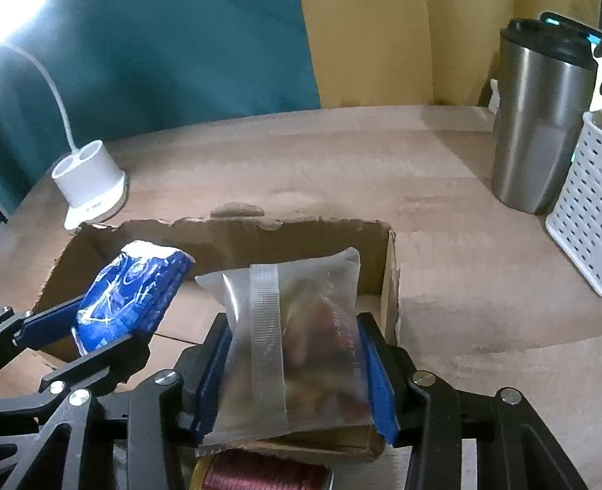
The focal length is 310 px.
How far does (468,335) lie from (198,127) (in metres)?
0.456

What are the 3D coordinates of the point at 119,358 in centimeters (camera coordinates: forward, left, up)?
(10.9, 7.8, -5.0)

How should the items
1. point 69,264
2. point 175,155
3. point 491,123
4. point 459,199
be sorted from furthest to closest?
point 175,155 > point 491,123 > point 459,199 > point 69,264

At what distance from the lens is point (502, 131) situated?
206mm

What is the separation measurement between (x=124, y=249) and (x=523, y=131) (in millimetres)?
294

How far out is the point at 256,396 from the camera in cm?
9.6

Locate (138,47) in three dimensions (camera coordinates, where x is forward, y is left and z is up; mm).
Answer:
(332, 238, 288)

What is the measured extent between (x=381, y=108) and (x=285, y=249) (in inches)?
11.82

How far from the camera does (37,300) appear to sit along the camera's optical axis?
170mm

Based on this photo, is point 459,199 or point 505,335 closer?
point 505,335

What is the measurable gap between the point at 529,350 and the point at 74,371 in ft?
0.843

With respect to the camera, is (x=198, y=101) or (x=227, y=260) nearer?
(x=227, y=260)

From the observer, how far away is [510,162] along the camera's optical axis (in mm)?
211

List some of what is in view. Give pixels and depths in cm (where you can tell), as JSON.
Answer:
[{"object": "clear snack bag", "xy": [292, 337]}, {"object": "steel tumbler", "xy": [540, 124], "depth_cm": 16.4}]

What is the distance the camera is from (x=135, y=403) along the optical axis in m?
0.063

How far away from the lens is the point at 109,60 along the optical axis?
0.345 meters

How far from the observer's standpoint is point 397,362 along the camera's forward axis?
0.088 meters

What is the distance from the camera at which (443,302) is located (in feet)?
0.649
